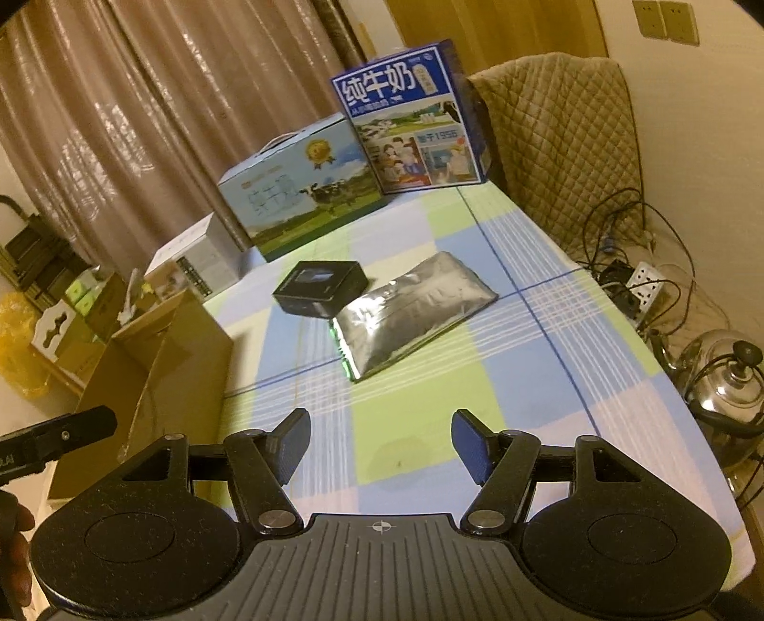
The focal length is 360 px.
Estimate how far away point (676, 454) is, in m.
0.210
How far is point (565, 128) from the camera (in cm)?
62.9
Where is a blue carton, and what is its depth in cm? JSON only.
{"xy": [409, 104], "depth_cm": 54.5}
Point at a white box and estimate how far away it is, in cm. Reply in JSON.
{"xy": [203, 259], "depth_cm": 66.8}
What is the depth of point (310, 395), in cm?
42.9
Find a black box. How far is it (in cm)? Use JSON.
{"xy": [316, 287], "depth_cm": 50.1}
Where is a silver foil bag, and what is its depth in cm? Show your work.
Pixel: (396, 317)
Endpoints: (340, 351), (473, 273)
Apparent span = √((473 - 340)² + (351 - 273)²) = 154 px
True span ≈ 18.4 cm
Depth = focal length × true span / apparent span = 360 × 18.4 / 154 = 43.0 cm
